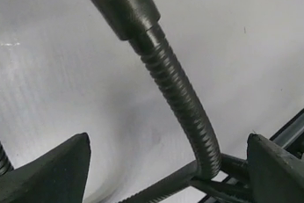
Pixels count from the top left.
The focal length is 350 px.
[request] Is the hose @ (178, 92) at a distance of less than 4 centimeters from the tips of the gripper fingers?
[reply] Yes
